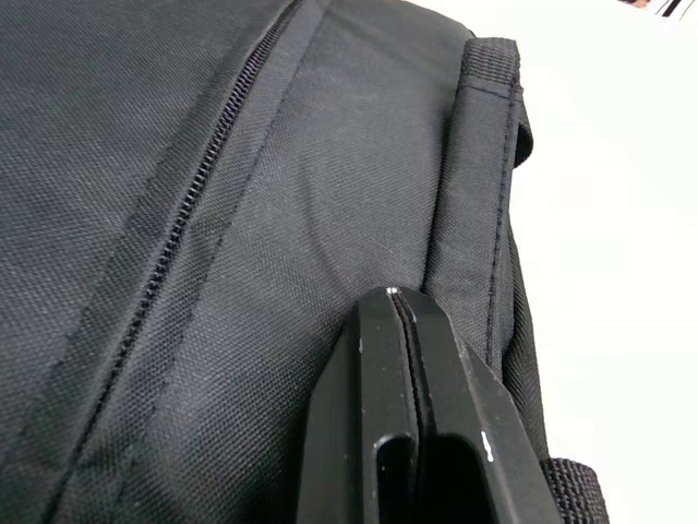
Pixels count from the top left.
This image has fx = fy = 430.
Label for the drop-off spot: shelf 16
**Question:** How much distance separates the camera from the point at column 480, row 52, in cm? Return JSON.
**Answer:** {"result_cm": 14.4}

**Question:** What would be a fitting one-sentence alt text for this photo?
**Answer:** A dark gripper reaches toward a zippered fabric bag on a white surface.

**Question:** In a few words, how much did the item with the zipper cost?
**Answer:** Can't tell from the photo.

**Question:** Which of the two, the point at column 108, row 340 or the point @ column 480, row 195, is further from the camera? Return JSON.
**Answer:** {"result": "point @ column 480, row 195"}

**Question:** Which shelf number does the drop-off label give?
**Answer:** The label gives shelf 16.

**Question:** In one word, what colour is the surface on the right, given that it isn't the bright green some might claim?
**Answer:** White

